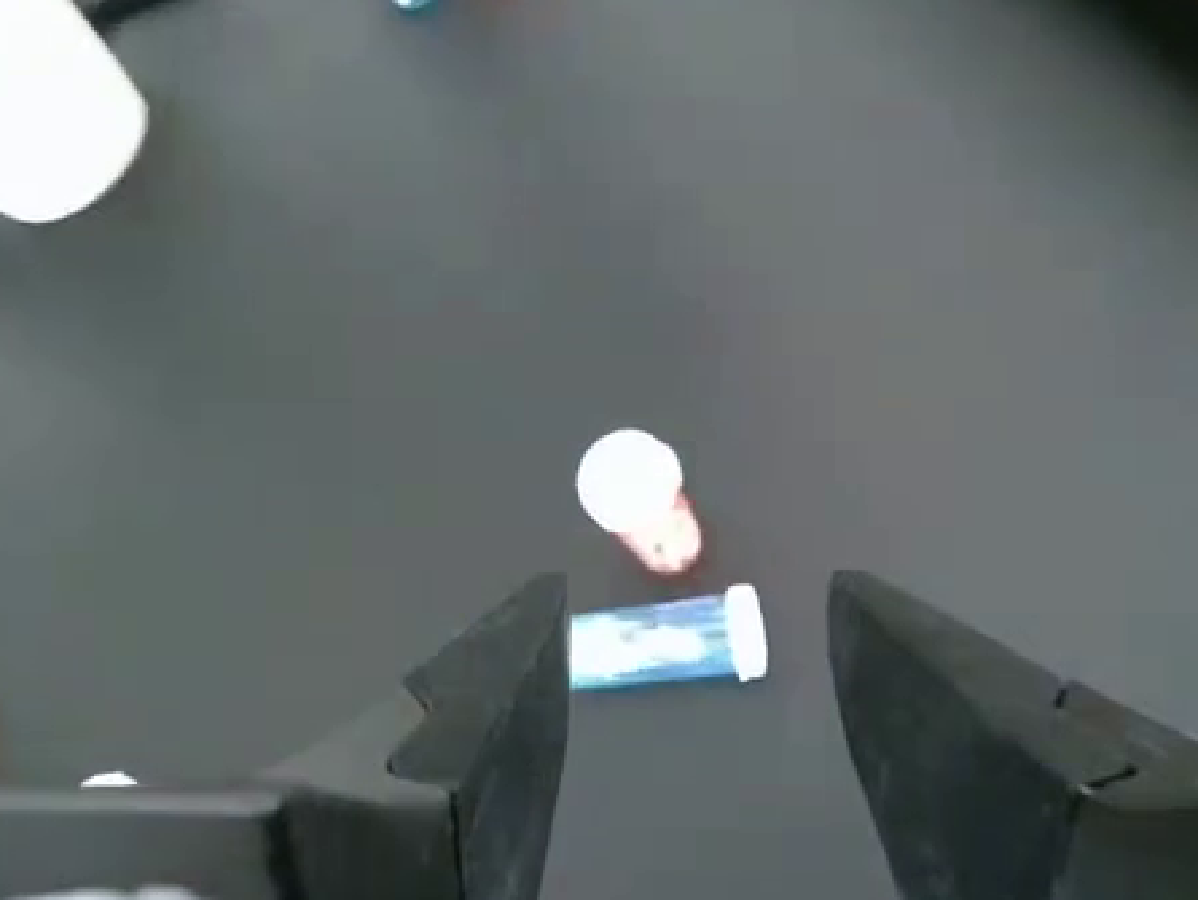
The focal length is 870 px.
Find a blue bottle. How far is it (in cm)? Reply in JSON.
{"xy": [667, 643], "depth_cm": 26.7}
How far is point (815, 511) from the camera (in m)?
0.280
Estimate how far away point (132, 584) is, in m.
0.339
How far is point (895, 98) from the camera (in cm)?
33.1
